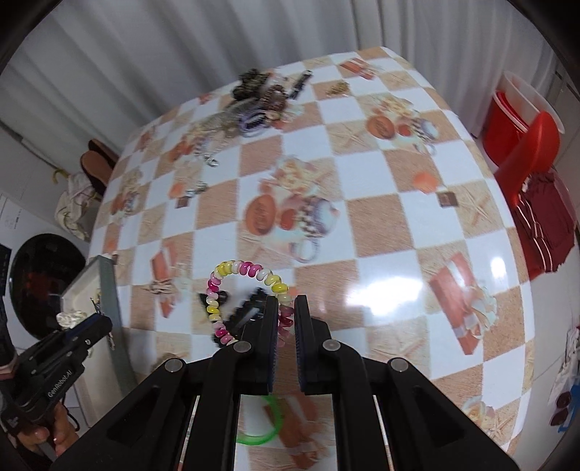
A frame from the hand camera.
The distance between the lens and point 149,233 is 30.9 centimetres.
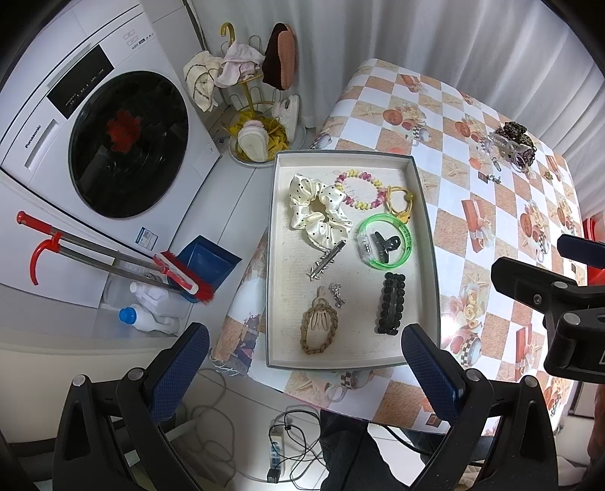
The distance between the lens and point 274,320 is 28.9 centimetres.
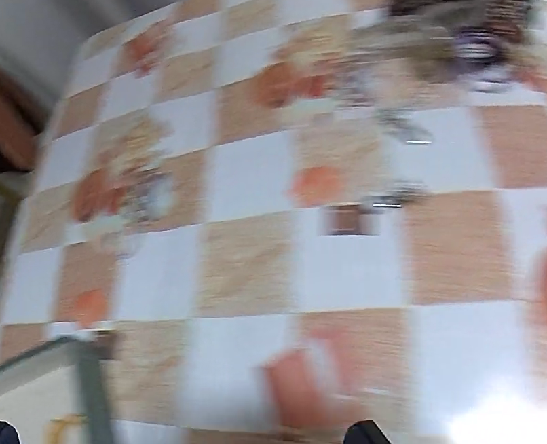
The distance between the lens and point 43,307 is 28.9 centimetres.
